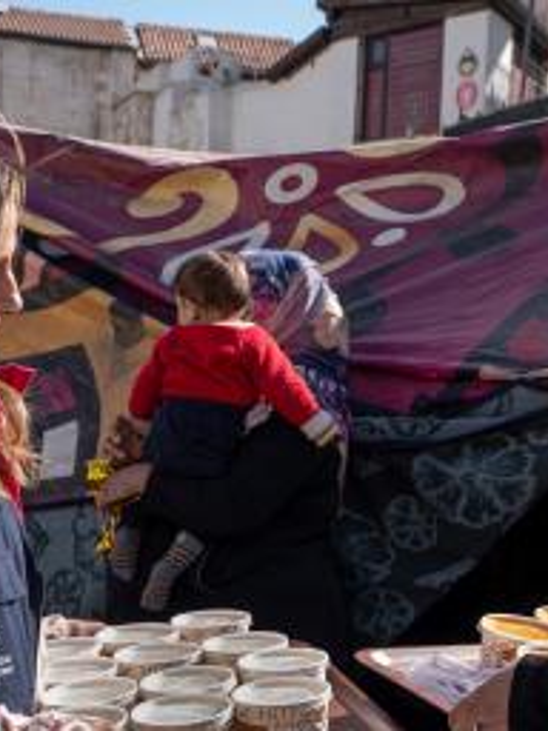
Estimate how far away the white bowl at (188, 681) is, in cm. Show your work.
Edge pixels: (138, 682), (237, 678)
Physical span ≈ 16.0 cm
Span in pixels = √((237 - 138)² + (682 - 678)²) = 99 px
Focal length ≈ 1310 px
Depth = focal length × physical span / span in pixels = 1310 × 16.0 / 99 = 211.7 cm
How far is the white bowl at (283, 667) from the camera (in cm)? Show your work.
Edge pixels: (236, 666), (330, 662)
Physical span ≈ 15.6 cm
Span in pixels = √((330 - 236)² + (666 - 662)²) = 94 px
Depth = focal length × physical span / span in pixels = 1310 × 15.6 / 94 = 217.4 cm
